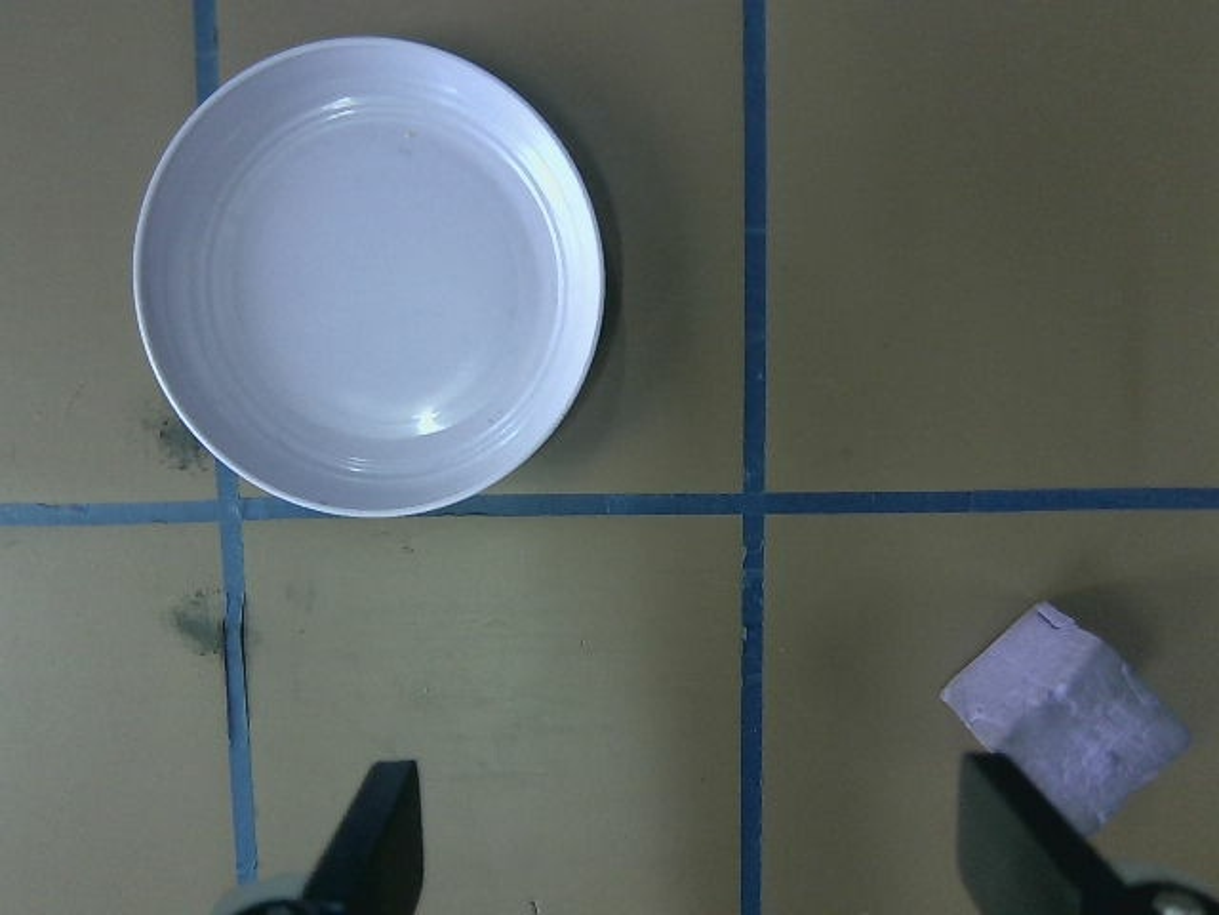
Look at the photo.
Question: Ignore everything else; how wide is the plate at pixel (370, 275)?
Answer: 197 mm wide.

